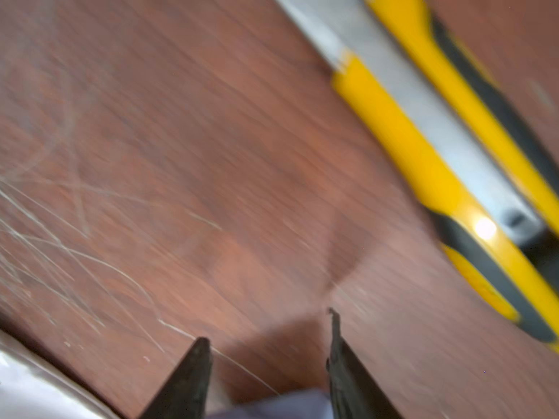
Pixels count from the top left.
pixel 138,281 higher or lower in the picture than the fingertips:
Higher.
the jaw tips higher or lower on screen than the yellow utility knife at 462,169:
Lower.
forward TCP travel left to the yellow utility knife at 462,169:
0.008 metres.
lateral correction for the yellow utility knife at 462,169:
Right.
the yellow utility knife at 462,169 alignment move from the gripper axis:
Right by 0.056 metres, up by 0.067 metres.
